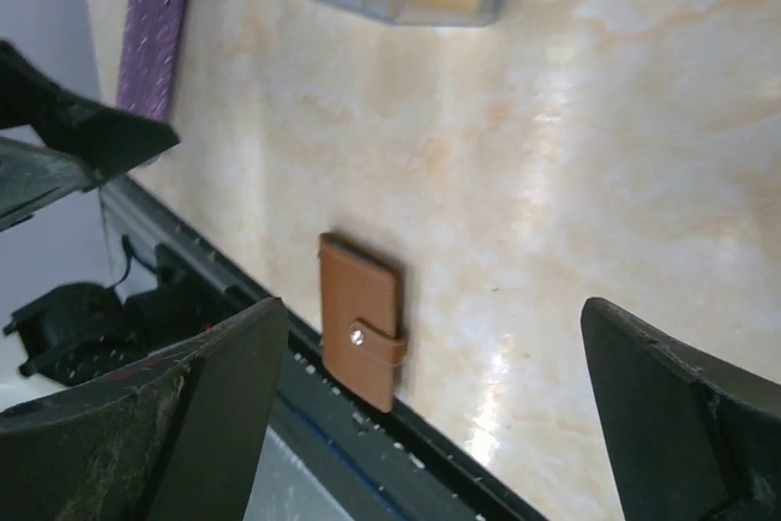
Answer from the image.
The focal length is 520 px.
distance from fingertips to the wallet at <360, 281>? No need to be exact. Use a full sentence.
The wallet at <360, 281> lies roughly 19 centimeters from the fingertips.
